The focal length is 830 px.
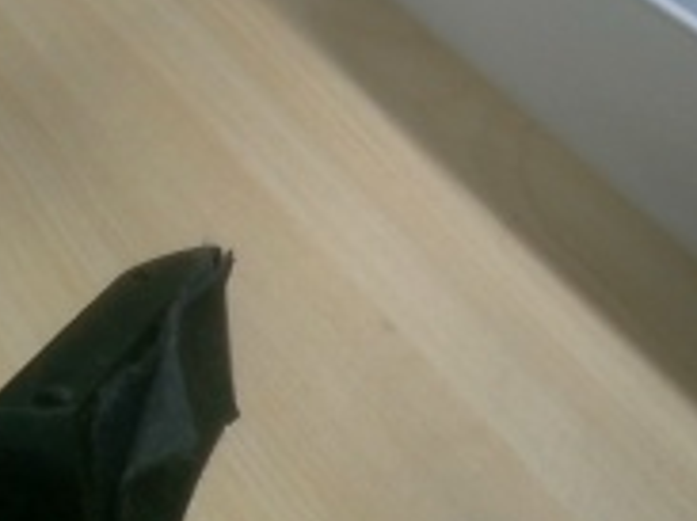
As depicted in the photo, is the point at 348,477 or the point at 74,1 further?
the point at 74,1

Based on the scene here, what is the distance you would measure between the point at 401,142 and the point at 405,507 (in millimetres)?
105

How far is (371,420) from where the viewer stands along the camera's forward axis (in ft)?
0.655

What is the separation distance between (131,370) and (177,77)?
0.206 metres

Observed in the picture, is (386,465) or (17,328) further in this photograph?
(17,328)

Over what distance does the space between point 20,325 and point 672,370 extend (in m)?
0.168

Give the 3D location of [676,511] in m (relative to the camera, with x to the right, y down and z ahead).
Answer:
(0.073, 0.056, 0.178)

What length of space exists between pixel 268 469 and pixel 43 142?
128 mm

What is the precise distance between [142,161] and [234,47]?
0.050 m

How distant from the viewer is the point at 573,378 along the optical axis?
0.197 metres

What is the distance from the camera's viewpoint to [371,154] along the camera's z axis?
0.789 ft

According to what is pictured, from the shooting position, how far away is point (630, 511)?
0.180 meters

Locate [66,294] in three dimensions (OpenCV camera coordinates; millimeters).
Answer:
(-74, 9, 231)

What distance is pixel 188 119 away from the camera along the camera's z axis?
0.257 meters

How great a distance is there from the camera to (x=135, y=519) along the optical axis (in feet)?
0.245

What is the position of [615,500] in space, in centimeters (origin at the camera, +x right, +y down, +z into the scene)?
(6.0, 5.4, 18.1)

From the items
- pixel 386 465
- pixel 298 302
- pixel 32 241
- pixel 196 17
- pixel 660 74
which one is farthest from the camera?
pixel 196 17

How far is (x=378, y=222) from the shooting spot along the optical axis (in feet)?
0.748

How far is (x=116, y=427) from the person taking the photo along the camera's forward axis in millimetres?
72

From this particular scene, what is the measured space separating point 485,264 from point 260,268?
6.0 cm

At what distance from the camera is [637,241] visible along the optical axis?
21.3 centimetres

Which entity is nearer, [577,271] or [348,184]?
[577,271]

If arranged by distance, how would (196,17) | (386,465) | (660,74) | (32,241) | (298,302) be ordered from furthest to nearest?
(196,17) > (32,241) > (298,302) > (386,465) > (660,74)
